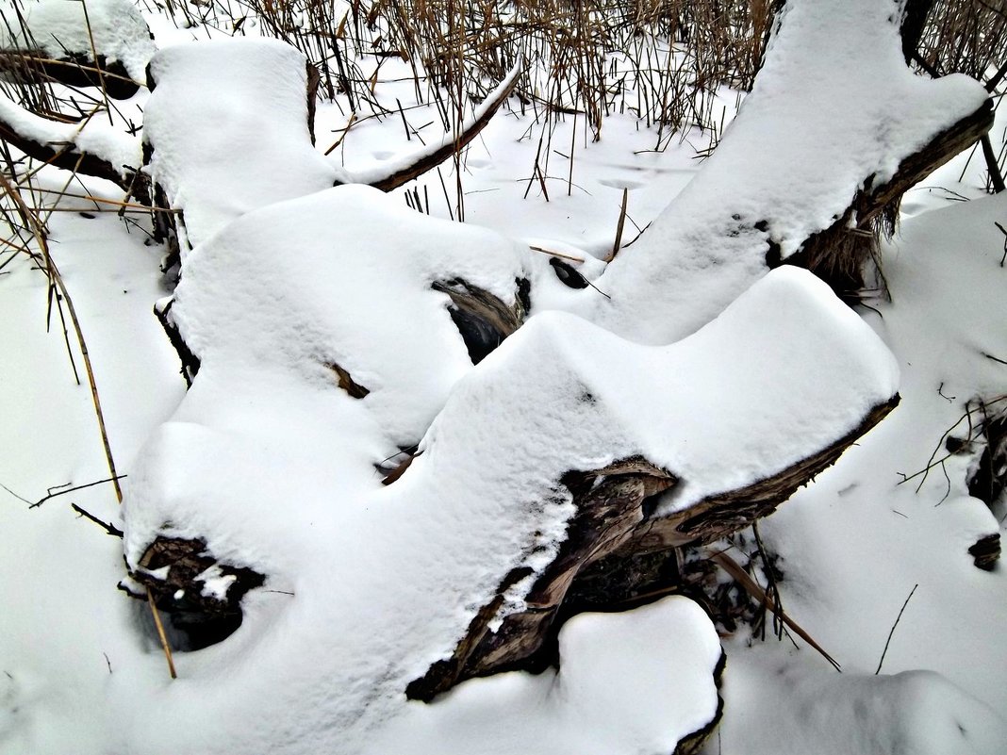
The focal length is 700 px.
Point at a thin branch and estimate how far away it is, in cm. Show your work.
Pixel: (768, 603)
Opposite edges: (714, 553), (842, 671)
Span in the image = √((842 − 714)² + (671 − 553)²) = 174 px
Physical span ≈ 28.0 cm
Distance = focal length × physical span ÷ span in the image = 700 × 28.0 ÷ 174 = 112.6 cm
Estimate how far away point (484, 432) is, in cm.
88.1
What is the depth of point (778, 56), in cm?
126.4
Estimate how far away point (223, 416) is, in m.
1.01
